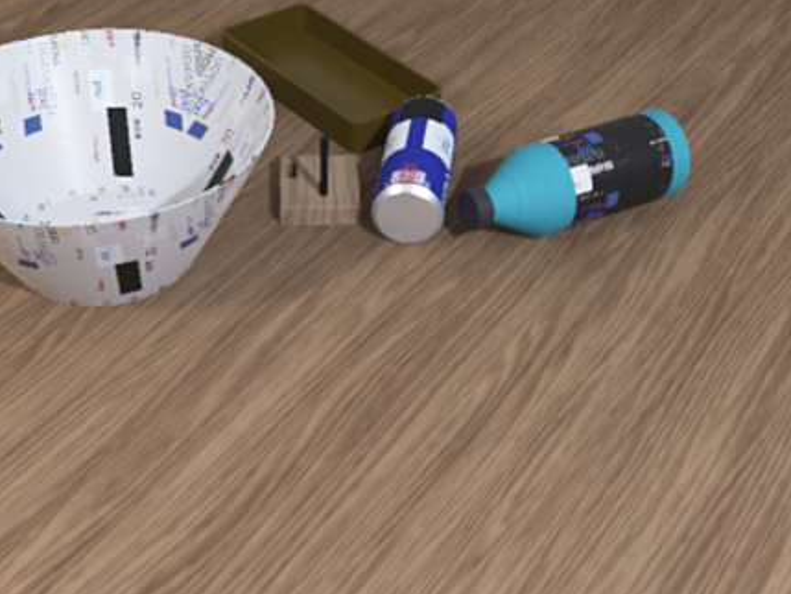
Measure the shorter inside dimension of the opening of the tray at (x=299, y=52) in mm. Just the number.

91

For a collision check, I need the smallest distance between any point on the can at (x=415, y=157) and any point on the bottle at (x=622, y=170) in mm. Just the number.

9

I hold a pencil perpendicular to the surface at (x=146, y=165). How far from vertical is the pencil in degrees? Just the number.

60

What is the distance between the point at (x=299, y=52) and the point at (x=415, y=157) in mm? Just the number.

277

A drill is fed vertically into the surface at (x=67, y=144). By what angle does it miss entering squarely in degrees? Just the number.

61

